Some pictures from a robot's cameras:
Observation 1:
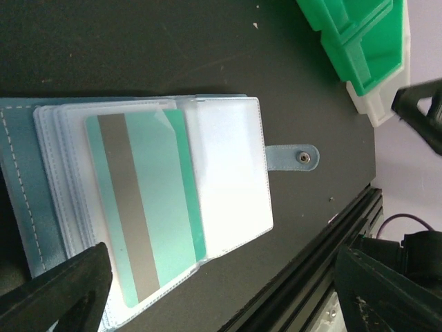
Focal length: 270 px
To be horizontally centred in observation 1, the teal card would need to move right.
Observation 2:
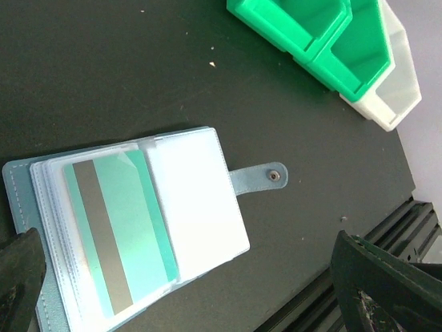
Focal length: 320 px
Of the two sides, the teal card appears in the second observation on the left.
